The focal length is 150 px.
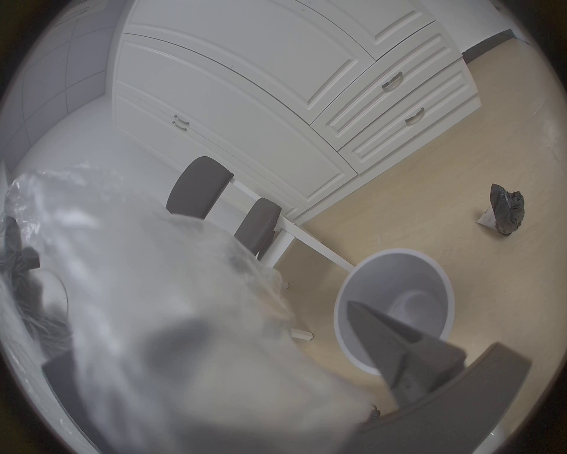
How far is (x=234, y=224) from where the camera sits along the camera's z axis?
49.31 inches

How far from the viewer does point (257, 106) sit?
58.5 cm

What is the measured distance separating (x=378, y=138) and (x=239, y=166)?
76.6 centimetres

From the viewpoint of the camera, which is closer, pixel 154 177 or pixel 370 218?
pixel 370 218

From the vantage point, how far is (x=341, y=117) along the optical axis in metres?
0.55

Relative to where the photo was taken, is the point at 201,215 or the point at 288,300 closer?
the point at 201,215

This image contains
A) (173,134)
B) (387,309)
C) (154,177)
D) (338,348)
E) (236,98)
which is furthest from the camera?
(154,177)

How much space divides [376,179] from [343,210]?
25.7cm

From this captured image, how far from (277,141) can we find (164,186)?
0.88m

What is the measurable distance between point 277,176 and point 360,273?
0.72 m

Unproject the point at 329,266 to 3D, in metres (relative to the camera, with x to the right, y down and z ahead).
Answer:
(0.221, 0.190, 0.716)

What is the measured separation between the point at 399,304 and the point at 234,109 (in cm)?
100.9

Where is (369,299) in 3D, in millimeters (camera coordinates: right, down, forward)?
(221, 185, 343)

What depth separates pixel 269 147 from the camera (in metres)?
0.74

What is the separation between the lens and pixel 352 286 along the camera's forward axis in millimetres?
320

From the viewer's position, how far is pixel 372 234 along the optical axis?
1.972ft

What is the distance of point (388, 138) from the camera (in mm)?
565

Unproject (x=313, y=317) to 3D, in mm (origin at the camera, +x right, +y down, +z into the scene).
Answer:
(130, 400, 618)

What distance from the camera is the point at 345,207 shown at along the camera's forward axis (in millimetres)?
845

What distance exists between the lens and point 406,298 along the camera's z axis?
345 millimetres

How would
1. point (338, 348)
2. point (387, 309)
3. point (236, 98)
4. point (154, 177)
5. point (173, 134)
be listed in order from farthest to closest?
point (154, 177) → point (173, 134) → point (236, 98) → point (338, 348) → point (387, 309)

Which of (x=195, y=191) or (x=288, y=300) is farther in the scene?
(x=288, y=300)

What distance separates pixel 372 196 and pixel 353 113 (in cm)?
40.6
